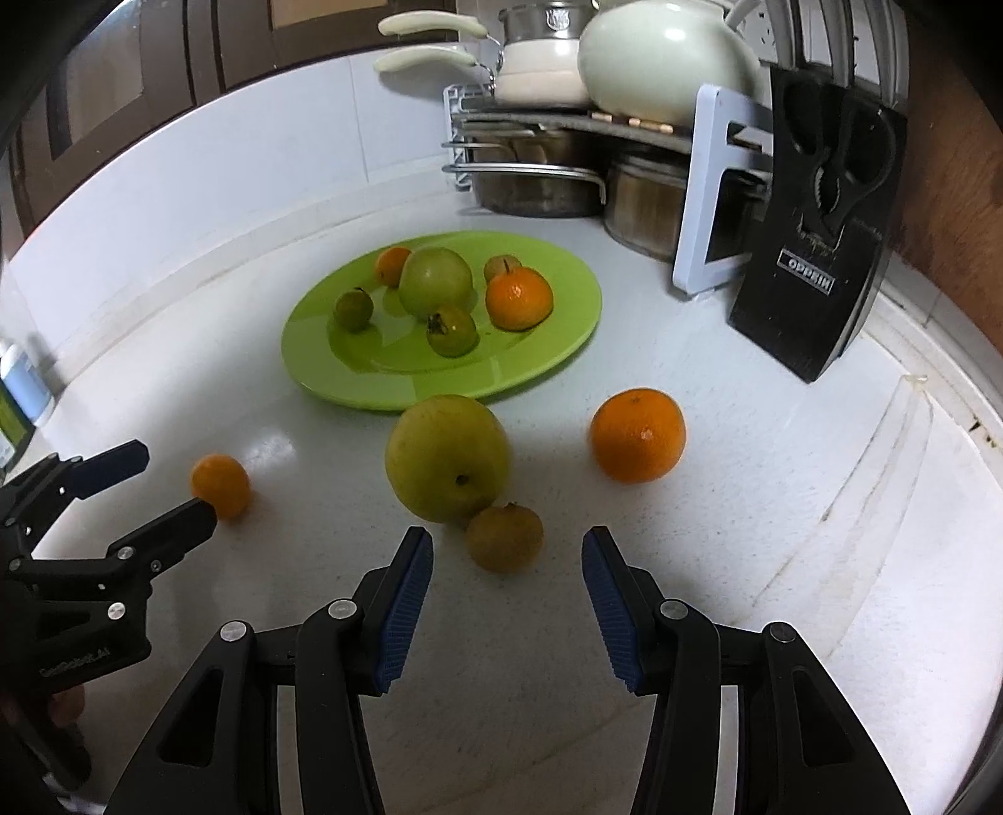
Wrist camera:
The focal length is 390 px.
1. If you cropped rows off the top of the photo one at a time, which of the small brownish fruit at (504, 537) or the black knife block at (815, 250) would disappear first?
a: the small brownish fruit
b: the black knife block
b
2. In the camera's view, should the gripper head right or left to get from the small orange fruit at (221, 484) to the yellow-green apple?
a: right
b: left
a
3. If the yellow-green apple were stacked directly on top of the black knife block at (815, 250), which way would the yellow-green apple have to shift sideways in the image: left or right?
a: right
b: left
a
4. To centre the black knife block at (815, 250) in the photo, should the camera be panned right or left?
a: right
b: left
a
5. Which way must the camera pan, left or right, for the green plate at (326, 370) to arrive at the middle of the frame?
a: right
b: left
b
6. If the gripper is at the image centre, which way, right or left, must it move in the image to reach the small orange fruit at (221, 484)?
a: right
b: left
b
